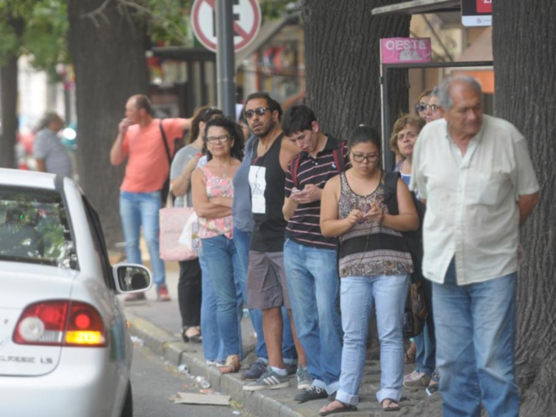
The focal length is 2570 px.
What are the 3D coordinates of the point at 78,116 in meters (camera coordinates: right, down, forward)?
(-2.65, -1.22, 34.23)

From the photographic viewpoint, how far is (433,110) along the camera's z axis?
16.0 metres

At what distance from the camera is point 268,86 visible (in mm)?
59219

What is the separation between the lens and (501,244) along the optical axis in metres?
11.2

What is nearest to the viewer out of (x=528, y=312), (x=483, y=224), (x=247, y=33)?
(x=483, y=224)

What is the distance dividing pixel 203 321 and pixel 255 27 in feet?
15.5

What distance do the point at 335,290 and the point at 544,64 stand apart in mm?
2580

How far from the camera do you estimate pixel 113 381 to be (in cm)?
1067

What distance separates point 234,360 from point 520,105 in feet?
17.5

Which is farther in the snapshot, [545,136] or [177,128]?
[177,128]

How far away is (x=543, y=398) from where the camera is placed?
12.7 meters

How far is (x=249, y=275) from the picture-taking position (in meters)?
16.4

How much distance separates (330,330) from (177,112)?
24203mm

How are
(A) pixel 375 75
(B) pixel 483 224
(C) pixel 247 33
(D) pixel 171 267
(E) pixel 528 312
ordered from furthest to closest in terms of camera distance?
(D) pixel 171 267 → (C) pixel 247 33 → (A) pixel 375 75 → (E) pixel 528 312 → (B) pixel 483 224

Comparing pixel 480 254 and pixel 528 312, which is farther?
pixel 528 312

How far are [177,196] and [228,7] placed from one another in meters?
2.08

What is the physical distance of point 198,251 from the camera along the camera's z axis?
18.6m

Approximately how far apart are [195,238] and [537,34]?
6323 mm

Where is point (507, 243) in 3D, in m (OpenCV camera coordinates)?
(1.00, 0.15, 11.22)

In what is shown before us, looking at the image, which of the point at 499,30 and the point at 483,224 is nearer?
the point at 483,224

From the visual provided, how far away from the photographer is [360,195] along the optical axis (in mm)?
14007

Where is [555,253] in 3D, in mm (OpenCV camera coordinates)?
(1395, 226, 12903)

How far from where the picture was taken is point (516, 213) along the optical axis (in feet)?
37.1
